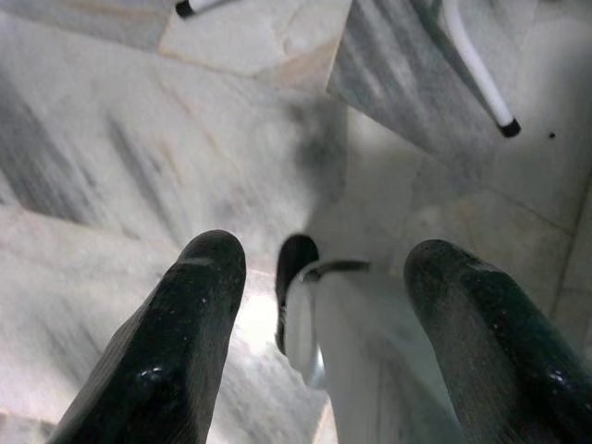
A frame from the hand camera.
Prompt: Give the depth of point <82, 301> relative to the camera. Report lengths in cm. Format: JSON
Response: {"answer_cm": 61.8}

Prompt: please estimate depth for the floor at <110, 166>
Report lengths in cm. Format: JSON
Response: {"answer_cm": 62.9}

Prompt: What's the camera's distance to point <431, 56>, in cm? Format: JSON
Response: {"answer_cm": 64.9}

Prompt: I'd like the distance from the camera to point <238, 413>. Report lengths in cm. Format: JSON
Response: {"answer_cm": 62.0}

